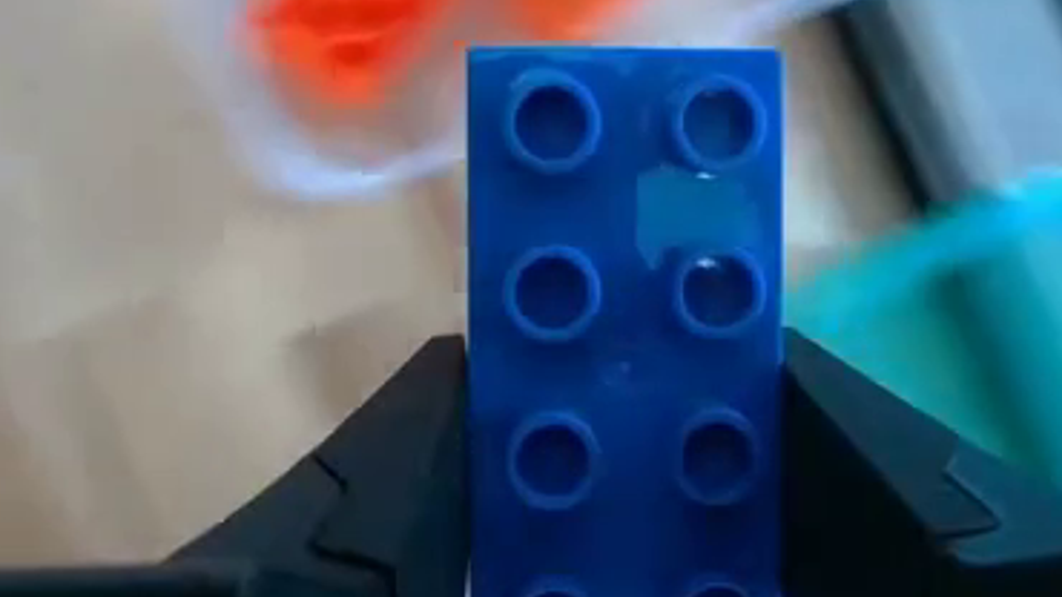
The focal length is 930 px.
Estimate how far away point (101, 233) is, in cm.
20.6
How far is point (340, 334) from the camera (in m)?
0.223
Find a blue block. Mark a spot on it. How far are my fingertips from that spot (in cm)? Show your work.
Where the fingertips would meet: pixel (608, 371), depth ≈ 10.9 cm
Blue block: pixel (624, 139), depth ≈ 9.2 cm
Ahead = object depth - fingertip depth = 9.2 - 10.9 = -1.7 cm
Right of the fingertips ≈ 0.0 cm
Down from the fingertips ≈ -2.6 cm
Total distance = √(ahead² + right² + down²) = √((-1.7)² + 0.0² + (-2.6)²) = 3.1 cm
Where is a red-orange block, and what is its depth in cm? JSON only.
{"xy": [357, 1], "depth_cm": 21.4}
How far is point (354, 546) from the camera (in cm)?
6.1
